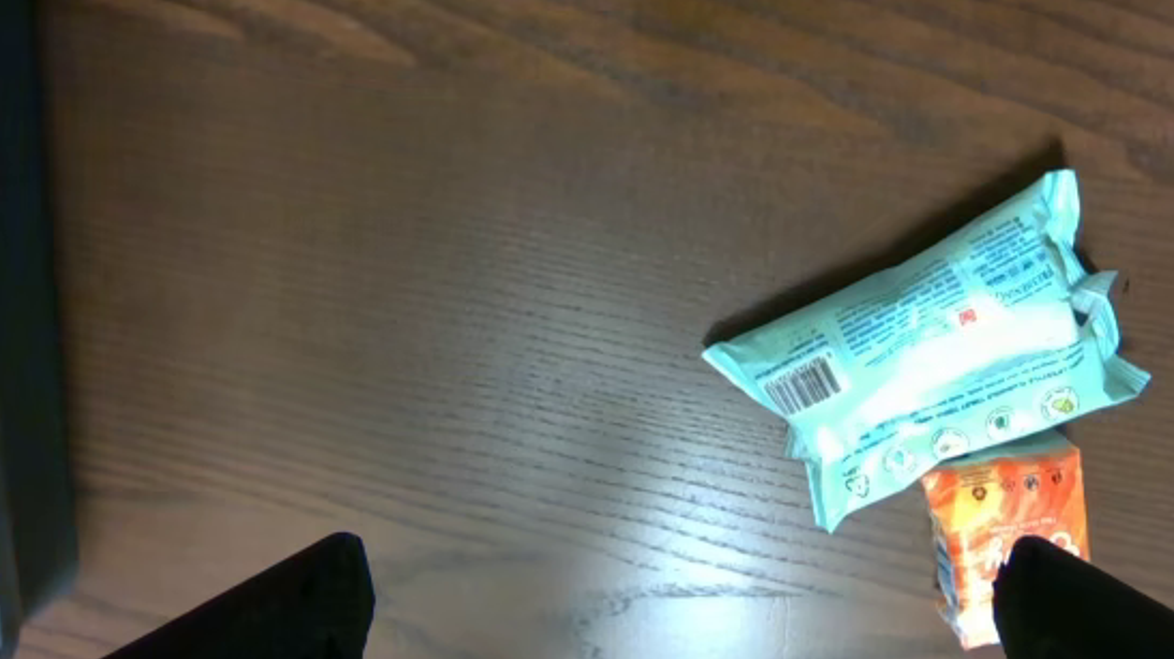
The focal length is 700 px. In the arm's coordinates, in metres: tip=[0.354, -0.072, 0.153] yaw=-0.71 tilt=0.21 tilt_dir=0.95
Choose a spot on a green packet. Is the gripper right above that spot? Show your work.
Green packet: at (951, 357)
Where the gripper would land: (683, 309)
Gap right in the picture: about 0.089 m
Gap up in the picture: about -0.010 m
Picture right, in the arm's axes = (cos(yaw), sin(yaw)) = (cos(-0.71), sin(-0.71)) = (0.758, -0.652)
Picture up, in the arm's axes = (-sin(yaw), cos(yaw)) = (0.652, 0.758)
Move = gap right * picture right + gap up * picture up = 0.089 * (0.758, -0.652) + (-0.010) * (0.652, 0.758) = (0.061, -0.066) m
Target = tip + move = (0.354, -0.072) + (0.061, -0.066) = (0.415, -0.138) m
Distance to move = sqrt(0.061^2 + (-0.066)^2) = 0.090 m
Lined up (within 0.02 m)? 0.090 >= 0.02, so no
